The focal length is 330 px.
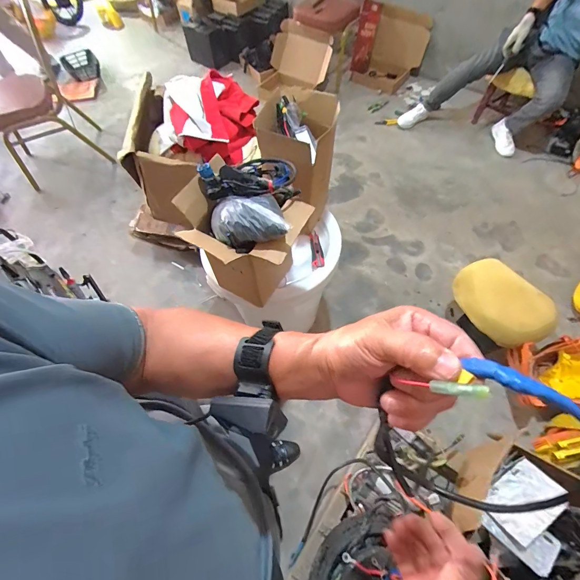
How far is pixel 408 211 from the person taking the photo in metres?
1.823

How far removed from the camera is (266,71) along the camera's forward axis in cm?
232.4

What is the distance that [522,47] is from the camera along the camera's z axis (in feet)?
5.529

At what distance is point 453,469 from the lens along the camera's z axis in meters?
1.108

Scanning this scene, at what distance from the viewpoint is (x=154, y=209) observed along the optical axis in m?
1.415

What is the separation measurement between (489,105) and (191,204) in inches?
85.02

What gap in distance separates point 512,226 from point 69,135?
239.6 cm

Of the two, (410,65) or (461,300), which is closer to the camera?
(461,300)

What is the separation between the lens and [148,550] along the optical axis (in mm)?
201

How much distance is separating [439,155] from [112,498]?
2.245 meters

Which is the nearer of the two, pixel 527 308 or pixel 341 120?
pixel 527 308

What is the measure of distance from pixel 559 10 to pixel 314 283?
1.833 m

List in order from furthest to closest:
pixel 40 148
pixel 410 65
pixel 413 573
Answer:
pixel 410 65, pixel 40 148, pixel 413 573

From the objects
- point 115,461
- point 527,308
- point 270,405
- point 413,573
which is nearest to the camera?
point 115,461

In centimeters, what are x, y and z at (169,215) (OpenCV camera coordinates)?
(-51.0, -31.8, 140.2)

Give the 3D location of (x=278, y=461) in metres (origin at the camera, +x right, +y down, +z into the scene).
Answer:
(-0.043, 0.629, 1.212)

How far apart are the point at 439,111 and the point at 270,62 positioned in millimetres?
1176

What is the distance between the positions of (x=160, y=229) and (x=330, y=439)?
1149mm

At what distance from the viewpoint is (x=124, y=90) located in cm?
231.5

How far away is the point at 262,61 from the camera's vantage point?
94.59 inches

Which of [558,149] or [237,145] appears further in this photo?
[558,149]

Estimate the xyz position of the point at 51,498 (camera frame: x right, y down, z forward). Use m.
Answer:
(-0.120, 0.104, 0.166)

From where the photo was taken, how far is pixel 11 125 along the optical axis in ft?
5.476
